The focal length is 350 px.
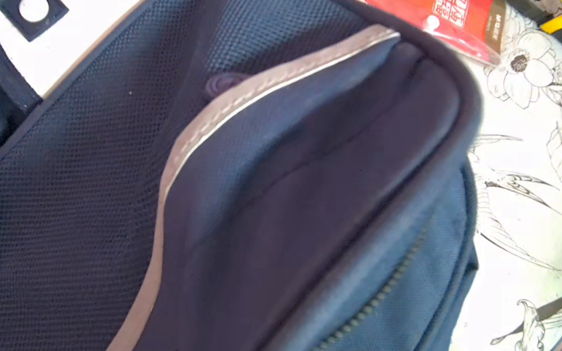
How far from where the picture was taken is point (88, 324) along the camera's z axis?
0.134 metres

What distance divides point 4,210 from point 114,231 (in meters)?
0.050

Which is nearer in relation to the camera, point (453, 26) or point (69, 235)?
point (69, 235)

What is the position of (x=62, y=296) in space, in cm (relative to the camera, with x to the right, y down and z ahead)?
(-9.3, 4.9, 13.3)

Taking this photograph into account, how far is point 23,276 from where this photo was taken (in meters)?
0.130

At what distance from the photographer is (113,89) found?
0.155 meters

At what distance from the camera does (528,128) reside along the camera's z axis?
396 millimetres

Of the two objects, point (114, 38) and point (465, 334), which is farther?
point (465, 334)

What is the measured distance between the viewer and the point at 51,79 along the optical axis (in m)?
0.147

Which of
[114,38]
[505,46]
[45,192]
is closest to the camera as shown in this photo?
[45,192]

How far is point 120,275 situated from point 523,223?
0.361m

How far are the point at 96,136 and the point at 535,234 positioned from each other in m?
0.385

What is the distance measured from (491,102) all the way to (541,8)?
106 millimetres

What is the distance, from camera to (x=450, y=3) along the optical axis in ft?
1.236

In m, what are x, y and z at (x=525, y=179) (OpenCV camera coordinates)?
(0.215, 0.003, 0.383)

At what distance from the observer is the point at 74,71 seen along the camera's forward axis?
15.1cm

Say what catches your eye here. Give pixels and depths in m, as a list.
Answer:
- bag (52, 215): 0.137 m

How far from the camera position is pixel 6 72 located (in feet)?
0.460
